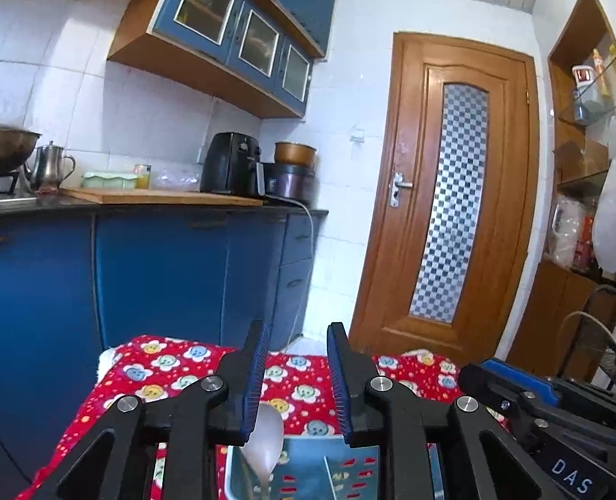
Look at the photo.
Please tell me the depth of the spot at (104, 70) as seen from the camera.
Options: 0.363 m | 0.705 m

0.705 m

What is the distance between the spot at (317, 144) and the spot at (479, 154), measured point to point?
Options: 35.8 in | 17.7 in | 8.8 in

35.8 in

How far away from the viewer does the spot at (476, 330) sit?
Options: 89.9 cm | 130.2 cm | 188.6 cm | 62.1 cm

130.2 cm

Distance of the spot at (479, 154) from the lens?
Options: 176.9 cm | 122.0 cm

122.0 cm

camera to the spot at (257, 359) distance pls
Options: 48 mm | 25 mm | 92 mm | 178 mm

92 mm

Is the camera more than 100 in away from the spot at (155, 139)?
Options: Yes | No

No

